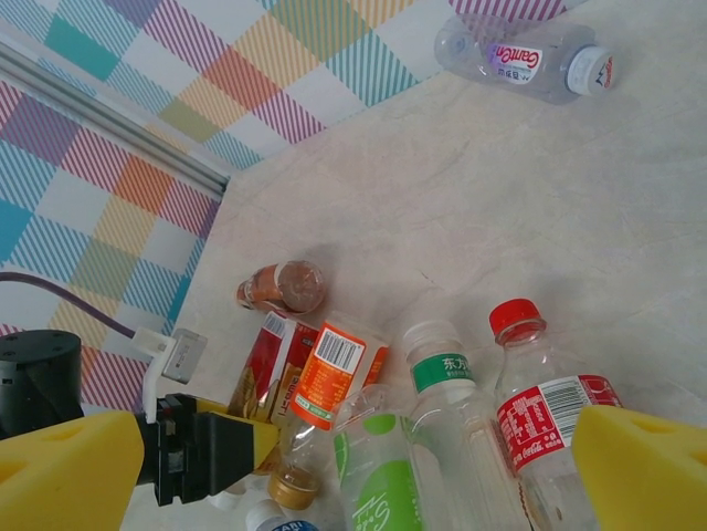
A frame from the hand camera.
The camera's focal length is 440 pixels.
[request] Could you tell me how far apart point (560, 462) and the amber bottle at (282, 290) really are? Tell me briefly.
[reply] Measured in 3D, the distance from point (560, 462) to the amber bottle at (282, 290) is 11.5 inches.
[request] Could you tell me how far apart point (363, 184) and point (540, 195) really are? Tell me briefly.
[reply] Measured in 3D, the distance from point (363, 184) to point (540, 195) is 8.7 inches.
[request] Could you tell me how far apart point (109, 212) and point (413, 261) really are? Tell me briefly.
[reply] Measured in 3D, the distance from point (109, 212) to point (413, 261) is 24.1 inches.
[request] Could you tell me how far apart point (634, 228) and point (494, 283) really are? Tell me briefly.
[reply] Measured in 3D, the distance from point (634, 228) to point (494, 283) is 3.9 inches.
